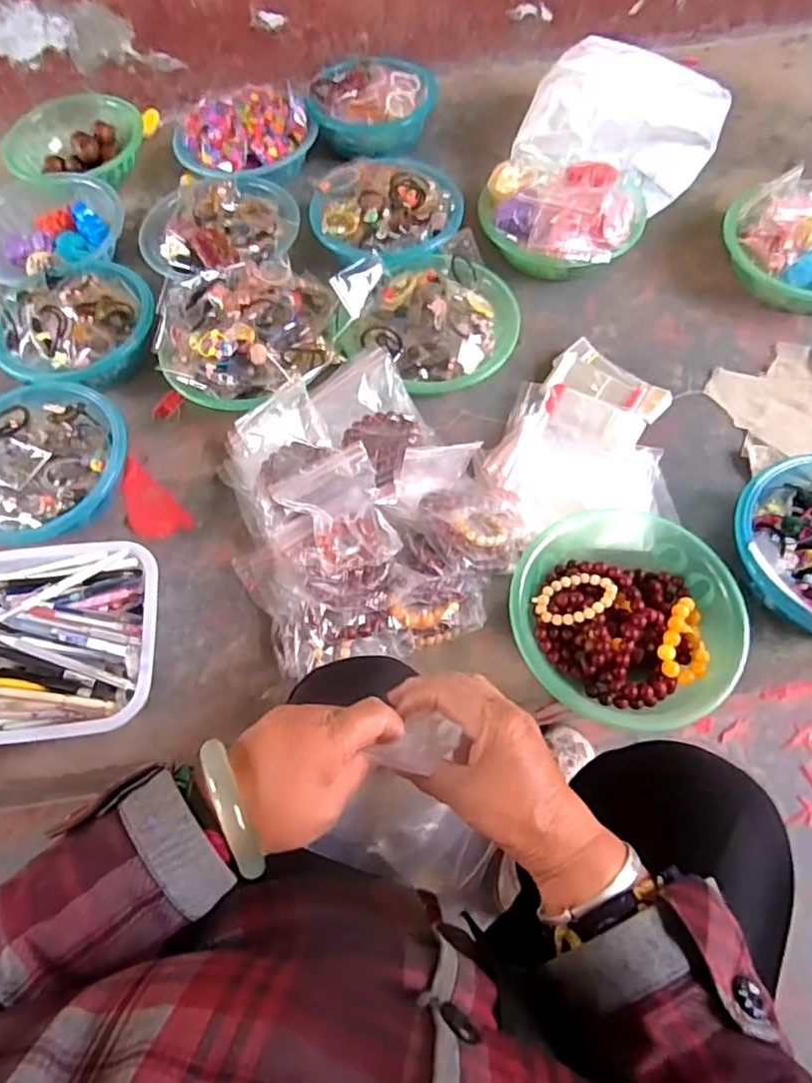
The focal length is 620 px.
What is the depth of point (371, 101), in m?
1.039
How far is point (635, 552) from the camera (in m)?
0.657
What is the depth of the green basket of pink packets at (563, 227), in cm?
92.6
